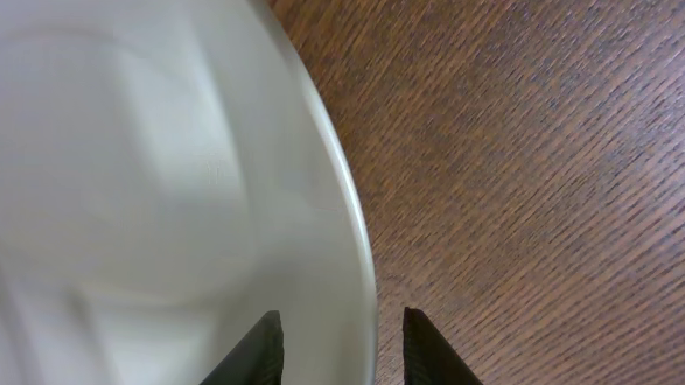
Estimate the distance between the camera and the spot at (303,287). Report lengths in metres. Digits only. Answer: 0.123
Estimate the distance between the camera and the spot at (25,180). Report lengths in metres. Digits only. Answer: 0.127
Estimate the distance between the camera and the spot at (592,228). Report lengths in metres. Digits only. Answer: 0.099
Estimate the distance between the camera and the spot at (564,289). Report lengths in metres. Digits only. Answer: 0.106
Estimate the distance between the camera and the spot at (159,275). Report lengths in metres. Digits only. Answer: 0.132
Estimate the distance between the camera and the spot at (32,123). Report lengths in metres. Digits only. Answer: 0.118
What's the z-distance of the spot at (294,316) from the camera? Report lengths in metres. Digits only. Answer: 0.127
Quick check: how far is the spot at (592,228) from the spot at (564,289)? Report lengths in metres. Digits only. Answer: 0.020
